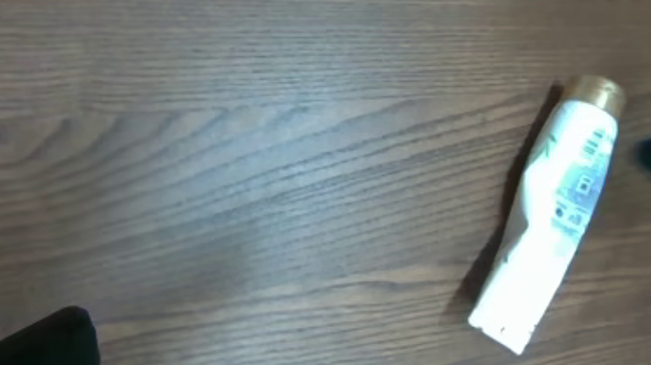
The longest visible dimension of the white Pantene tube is 22 centimeters.
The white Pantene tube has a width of 6 centimeters.
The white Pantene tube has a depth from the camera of 42 centimeters.
